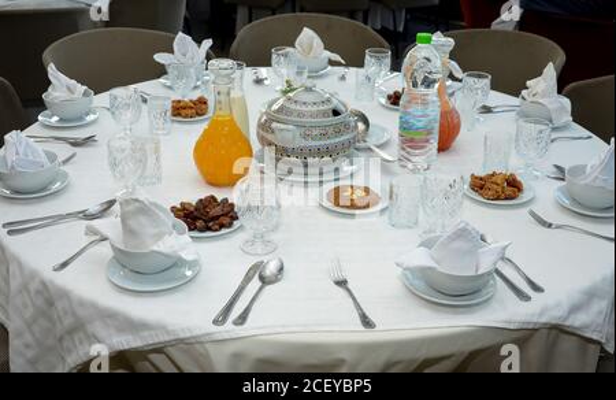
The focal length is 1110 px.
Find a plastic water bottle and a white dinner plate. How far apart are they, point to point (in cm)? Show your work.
Plastic water bottle: at (420, 106), depth ≈ 237.9 cm
White dinner plate: at (326, 176), depth ≈ 234.4 cm
Offset across the image ≈ 25.3 cm
Depth offset = 237.9 - 234.4 = 3.5 cm
Total distance = sqrt(offset across the image^2 + depth offset^2) = sqrt(25.3^2 + 3.5^2) = 25.5 cm
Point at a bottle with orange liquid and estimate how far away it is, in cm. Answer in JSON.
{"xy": [222, 134], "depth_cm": 226.4}
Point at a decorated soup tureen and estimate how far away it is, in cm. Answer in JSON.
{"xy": [308, 126], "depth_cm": 228.3}
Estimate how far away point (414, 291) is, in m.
1.923
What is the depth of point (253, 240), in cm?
208.0
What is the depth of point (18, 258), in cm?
202.1
